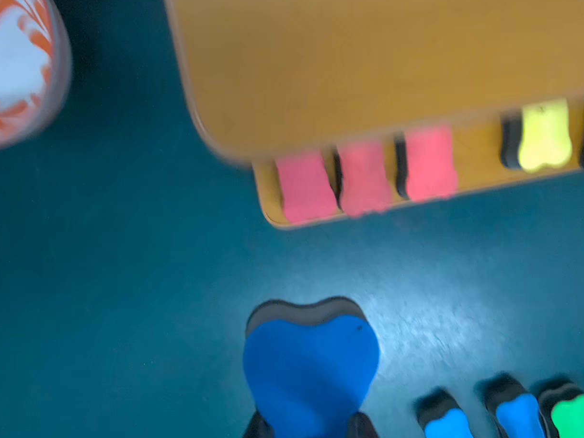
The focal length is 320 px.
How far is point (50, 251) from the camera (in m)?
0.25
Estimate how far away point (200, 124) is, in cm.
10.0
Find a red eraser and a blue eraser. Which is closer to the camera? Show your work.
Red eraser: at (366, 195), depth ≈ 21.7 cm
Blue eraser: at (442, 419), depth ≈ 26.5 cm
Depths: 21.7 < 26.5
Closer to the camera: red eraser
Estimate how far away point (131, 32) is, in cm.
22.3
